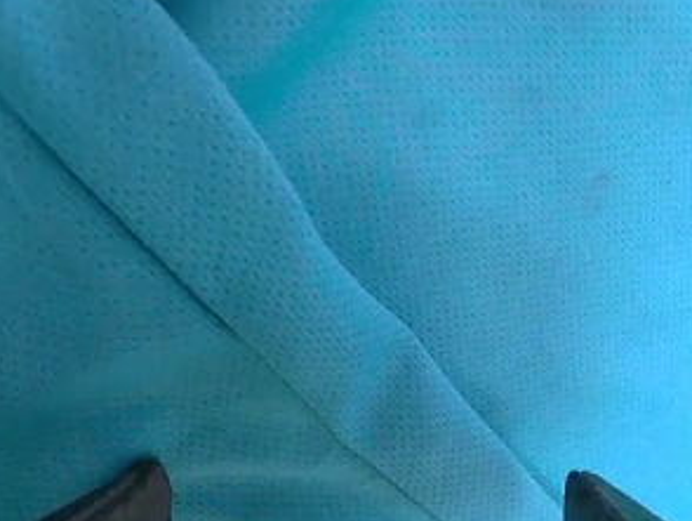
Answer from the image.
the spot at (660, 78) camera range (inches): 6.1
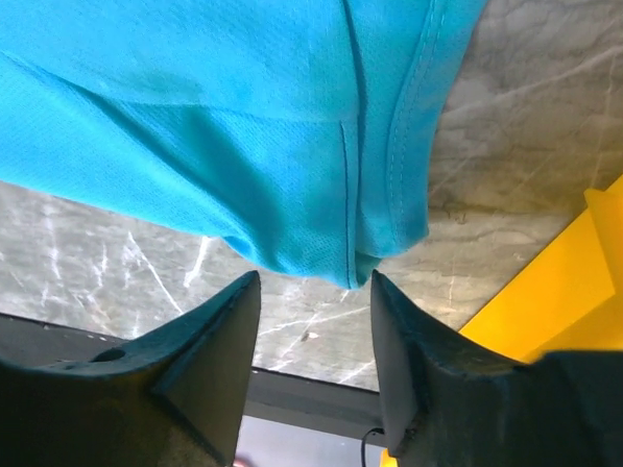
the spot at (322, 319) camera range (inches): 9.5
